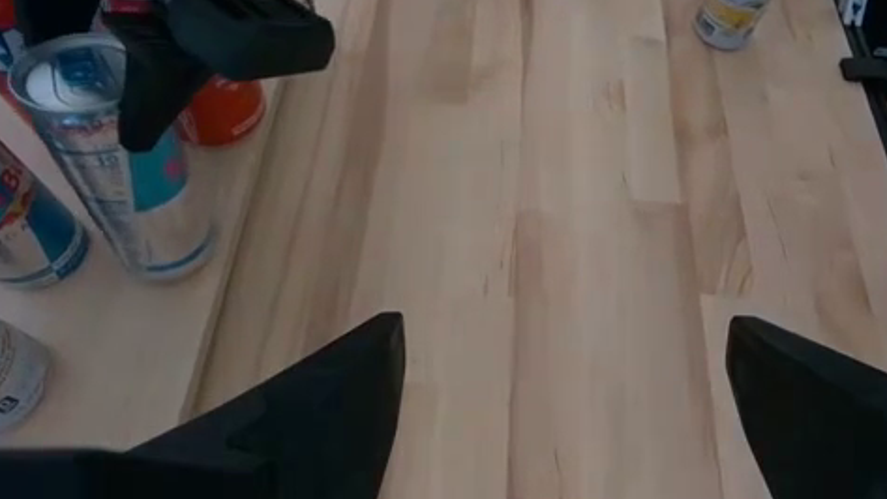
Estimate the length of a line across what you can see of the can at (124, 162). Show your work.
Physical size ~ 14.0 cm
Edge pixels: (51, 42), (189, 270)
Size in the image = sqrt((189 - 51)**2 + (270 - 42)**2) = 267 px
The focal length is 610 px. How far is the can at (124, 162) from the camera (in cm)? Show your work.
Distance from the camera = focal length * physical size / size in the image = 610 * 14.0 / 267 = 32.0 cm
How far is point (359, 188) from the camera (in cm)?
46.6
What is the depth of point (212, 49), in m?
0.209
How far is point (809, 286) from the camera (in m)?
0.473
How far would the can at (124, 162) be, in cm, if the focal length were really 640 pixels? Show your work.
Distance from the camera = focal length * physical size / size in the image = 640 * 14.0 / 267 = 33.6 cm
